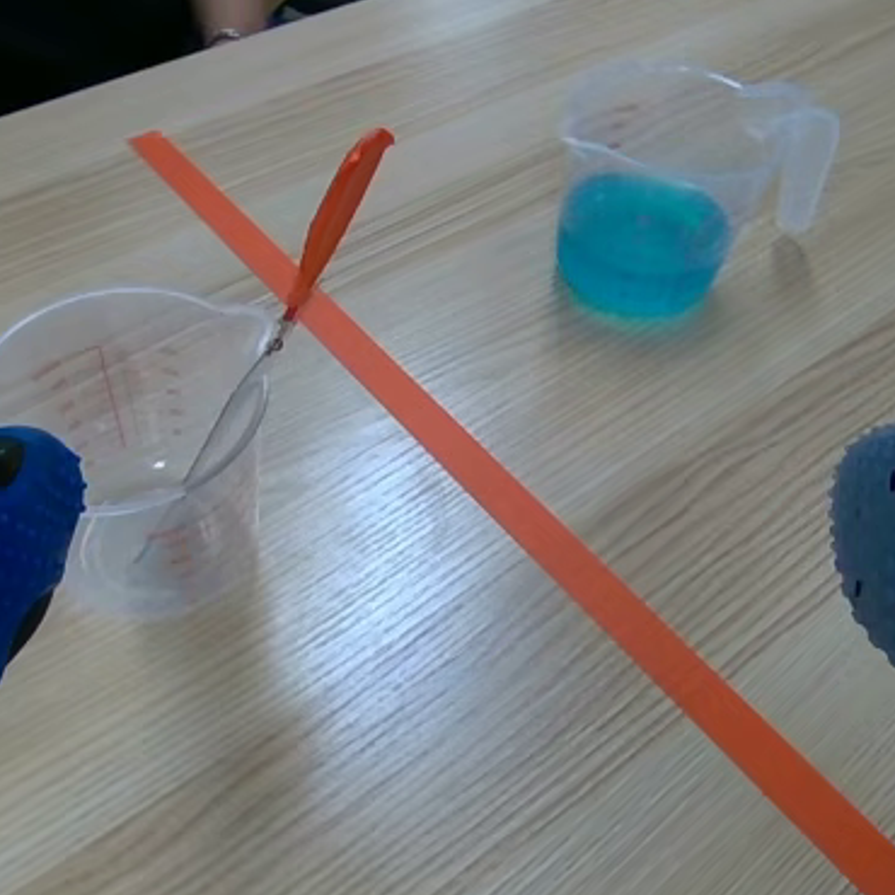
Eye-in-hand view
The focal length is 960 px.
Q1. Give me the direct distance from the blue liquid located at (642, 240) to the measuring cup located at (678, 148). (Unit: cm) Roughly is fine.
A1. 8 cm

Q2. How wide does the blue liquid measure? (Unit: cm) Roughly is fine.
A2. 7 cm

